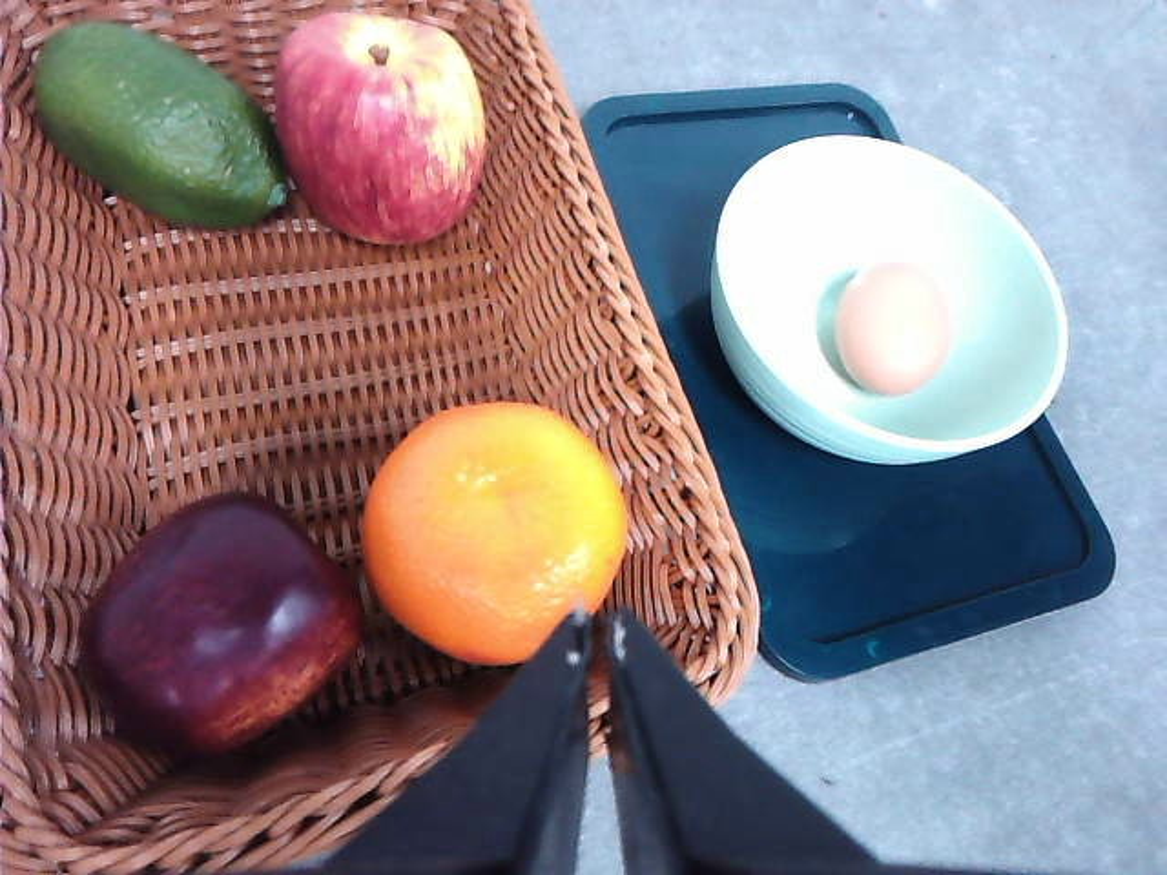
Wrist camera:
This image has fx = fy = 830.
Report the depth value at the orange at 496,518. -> 22.6 centimetres
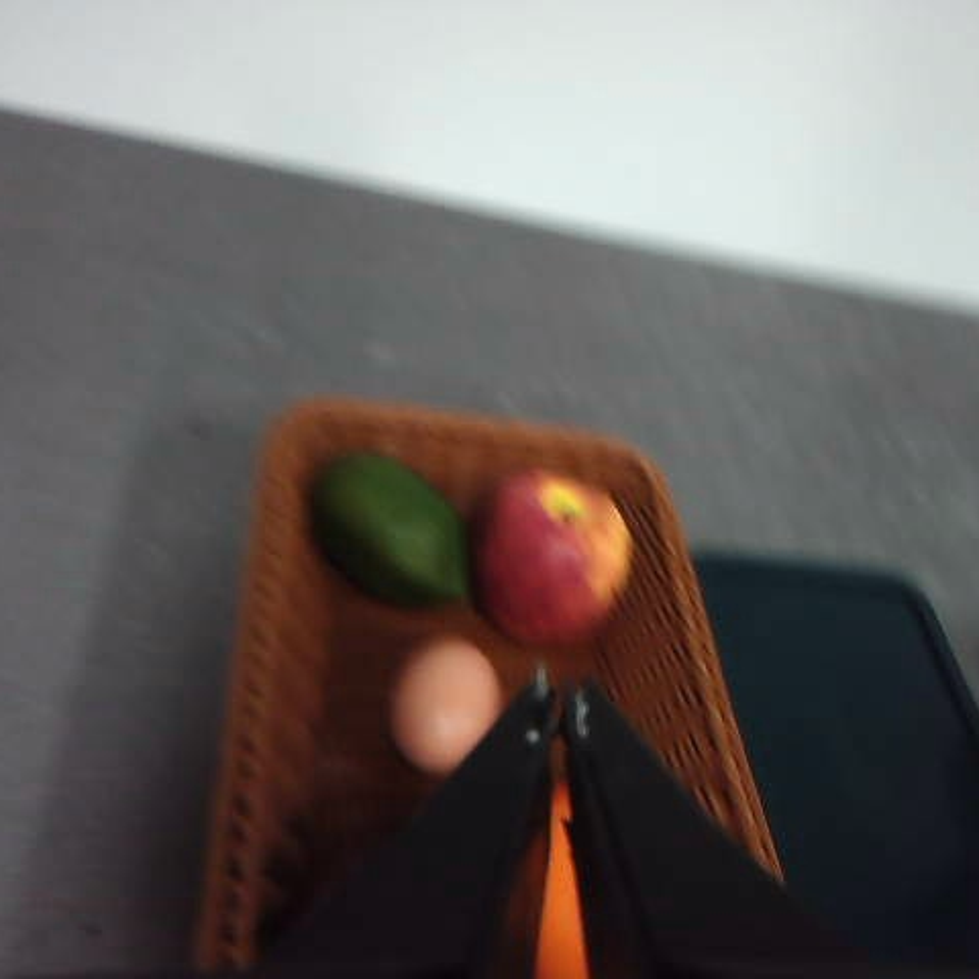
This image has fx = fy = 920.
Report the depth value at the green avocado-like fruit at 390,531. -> 40.4 centimetres
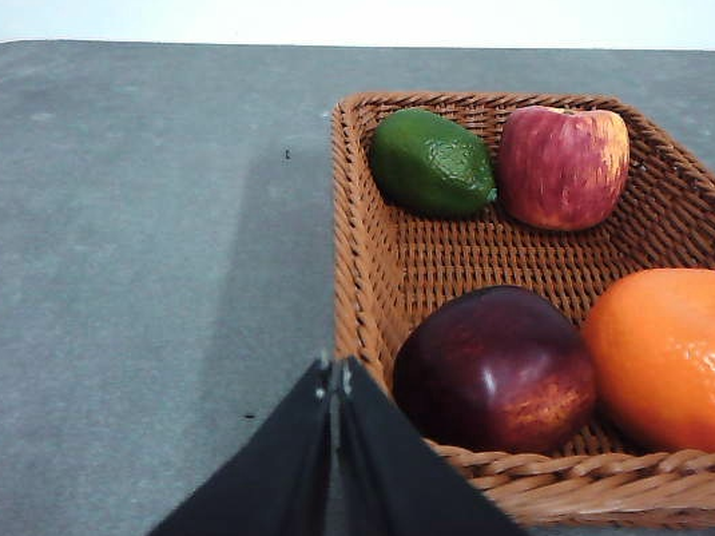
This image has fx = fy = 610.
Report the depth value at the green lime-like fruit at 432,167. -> 34.6 centimetres
